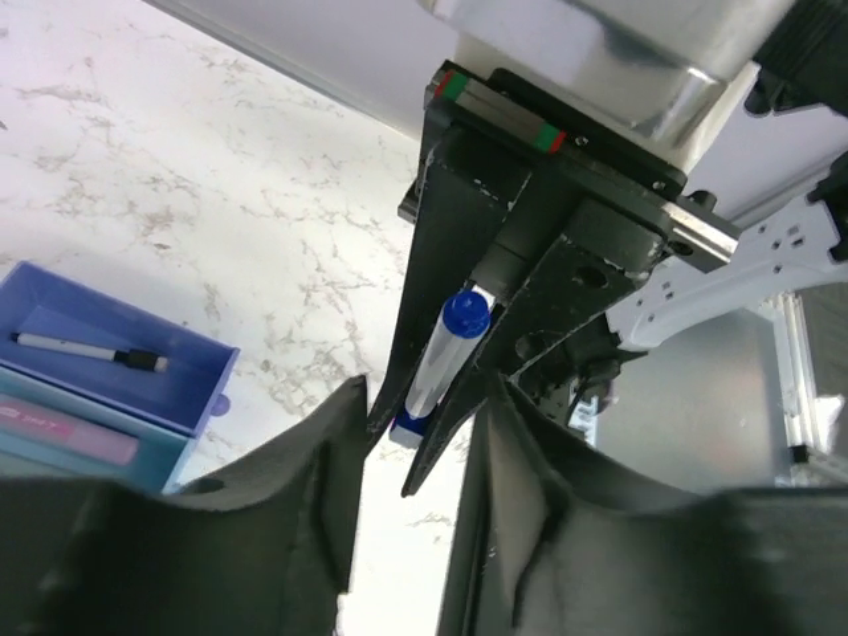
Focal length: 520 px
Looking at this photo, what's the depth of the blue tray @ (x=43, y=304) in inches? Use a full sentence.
The blue tray @ (x=43, y=304) sits 16.8 inches from the camera.
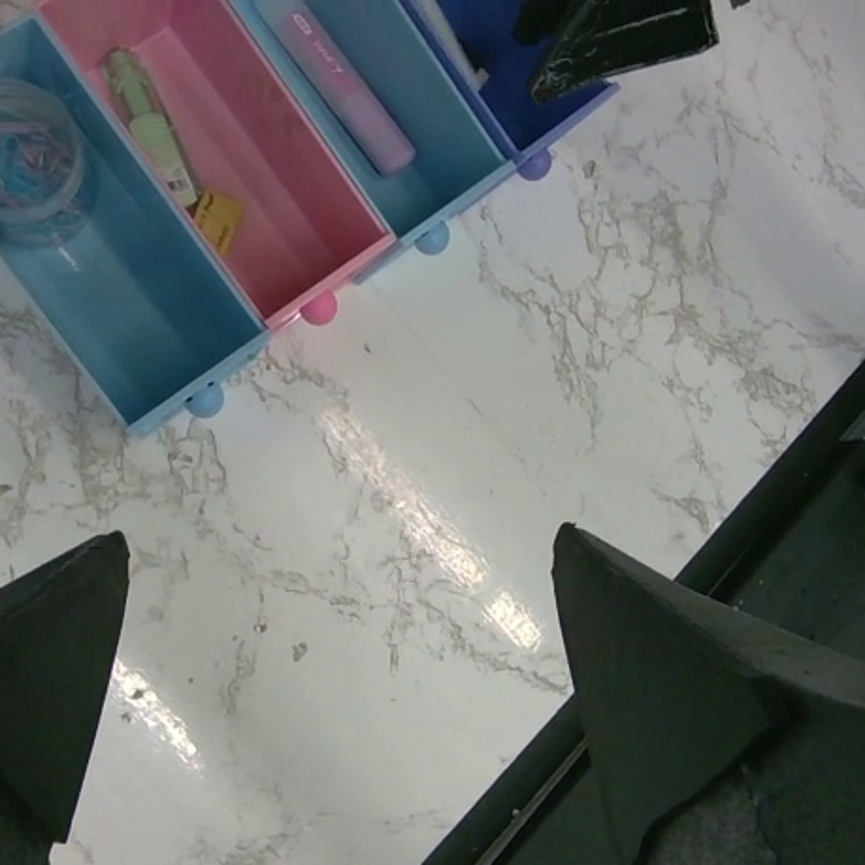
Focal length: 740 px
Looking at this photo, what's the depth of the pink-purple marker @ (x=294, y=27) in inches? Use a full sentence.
The pink-purple marker @ (x=294, y=27) sits 15.4 inches from the camera.
